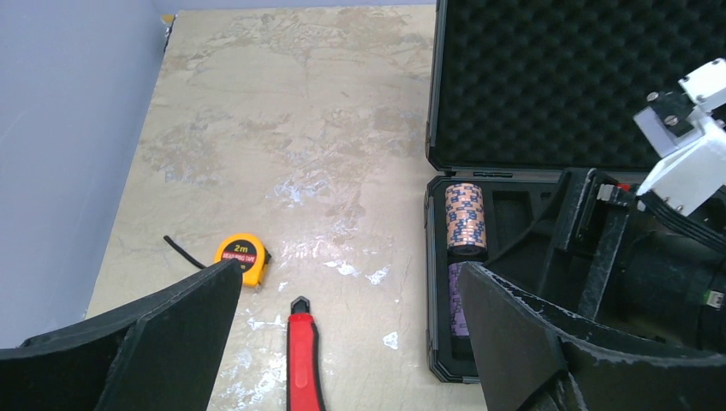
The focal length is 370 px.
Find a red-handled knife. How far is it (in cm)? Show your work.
Location: (303, 376)
Edge pixels: (287, 353), (318, 353)
Size in the image = 318 - 287 = 31 px
Real size ≈ 3.1 cm
Distance from the camera = focal length × real size / size in the image = 370 × 3.1 / 31 = 37.0 cm
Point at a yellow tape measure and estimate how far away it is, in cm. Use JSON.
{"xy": [243, 247], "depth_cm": 41.5}
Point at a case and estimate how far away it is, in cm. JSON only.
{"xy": [548, 68], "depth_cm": 38.8}
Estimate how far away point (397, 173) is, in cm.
47.5
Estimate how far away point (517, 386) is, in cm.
9.1
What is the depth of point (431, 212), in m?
0.393
